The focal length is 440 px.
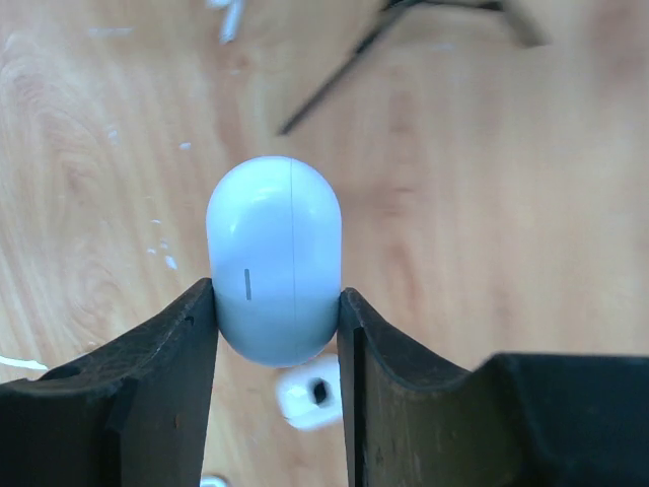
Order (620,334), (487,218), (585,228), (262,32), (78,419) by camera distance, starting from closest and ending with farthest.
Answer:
(78,419)
(262,32)
(487,218)
(585,228)
(620,334)

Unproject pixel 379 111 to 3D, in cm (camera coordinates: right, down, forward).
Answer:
(3.5, -8.5, 28.2)

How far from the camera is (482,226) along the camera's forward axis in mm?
326

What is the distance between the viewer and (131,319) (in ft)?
0.85

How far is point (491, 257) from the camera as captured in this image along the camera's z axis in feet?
1.10

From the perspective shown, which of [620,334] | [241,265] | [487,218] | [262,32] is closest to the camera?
[241,265]

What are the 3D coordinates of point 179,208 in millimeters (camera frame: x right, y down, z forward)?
(-87, -21, 256)

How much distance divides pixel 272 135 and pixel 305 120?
0.076ft

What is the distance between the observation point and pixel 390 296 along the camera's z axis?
31.4 centimetres

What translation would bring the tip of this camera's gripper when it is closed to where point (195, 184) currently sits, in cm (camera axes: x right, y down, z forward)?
(-6.2, -5.3, 10.7)

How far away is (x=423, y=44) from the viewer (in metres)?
0.28

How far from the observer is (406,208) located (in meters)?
0.30

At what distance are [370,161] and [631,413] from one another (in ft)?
0.86

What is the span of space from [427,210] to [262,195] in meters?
0.21

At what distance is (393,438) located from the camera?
0.224 ft

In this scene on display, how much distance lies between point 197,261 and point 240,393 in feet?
0.32

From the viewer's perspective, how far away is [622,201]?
363 mm

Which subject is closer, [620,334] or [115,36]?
[115,36]

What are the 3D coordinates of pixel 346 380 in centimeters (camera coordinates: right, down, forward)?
(0.6, 4.0, 12.8)

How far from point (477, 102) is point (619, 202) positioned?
157 millimetres

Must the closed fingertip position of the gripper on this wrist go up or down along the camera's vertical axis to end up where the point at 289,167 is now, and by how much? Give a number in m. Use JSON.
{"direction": "up", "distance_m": 0.039}

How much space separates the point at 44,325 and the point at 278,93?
7.69 inches

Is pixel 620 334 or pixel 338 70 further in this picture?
pixel 620 334

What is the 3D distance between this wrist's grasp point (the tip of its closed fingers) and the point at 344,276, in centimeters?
15.4

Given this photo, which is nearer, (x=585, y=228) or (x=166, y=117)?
(x=166, y=117)

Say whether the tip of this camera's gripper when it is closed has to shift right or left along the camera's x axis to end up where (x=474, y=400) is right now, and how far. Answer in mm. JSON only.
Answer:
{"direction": "right", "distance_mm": 31}

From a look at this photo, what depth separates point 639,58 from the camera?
337 mm
